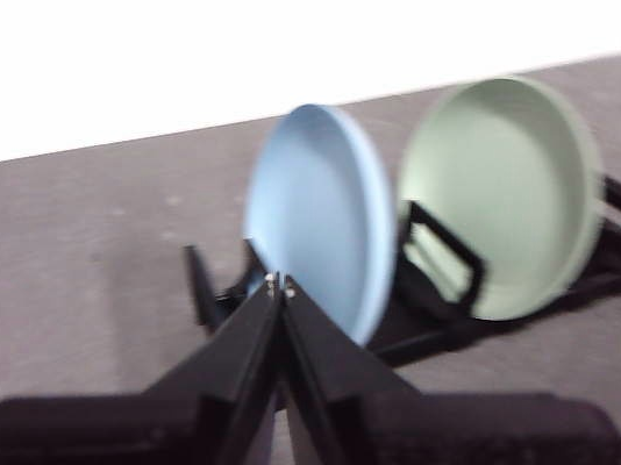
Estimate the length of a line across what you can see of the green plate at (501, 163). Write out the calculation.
True span: about 18.0 cm
Edge pixels: (450, 95), (569, 282)
Apparent span = sqrt((569 - 450)^2 + (282 - 95)^2) = 222 px
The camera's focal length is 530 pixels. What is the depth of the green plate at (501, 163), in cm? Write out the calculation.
Distance from the camera = focal length * true span / apparent span = 530 * 18.0 / 222 = 43.0 cm
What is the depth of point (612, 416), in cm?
36.8
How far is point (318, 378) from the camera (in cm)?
8.2
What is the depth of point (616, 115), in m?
0.775
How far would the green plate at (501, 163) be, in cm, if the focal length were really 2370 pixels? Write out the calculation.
Distance from the camera = focal length * true span / apparent span = 2370 * 18.0 / 222 = 192.2 cm
